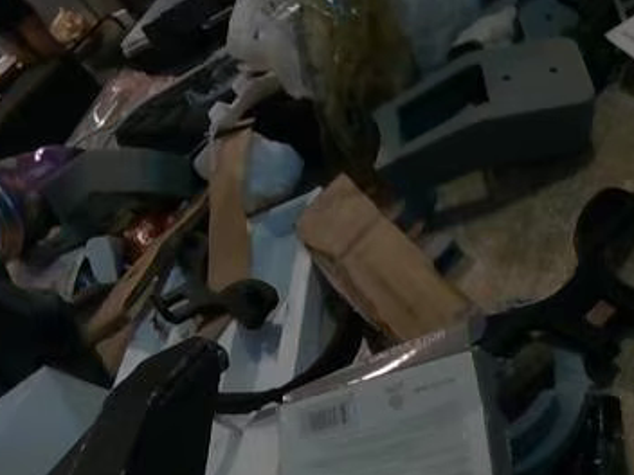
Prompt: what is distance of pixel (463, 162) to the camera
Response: 327 millimetres.

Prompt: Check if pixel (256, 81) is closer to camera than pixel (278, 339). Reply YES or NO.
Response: NO.

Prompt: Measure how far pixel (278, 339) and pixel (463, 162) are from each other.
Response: 114 millimetres.

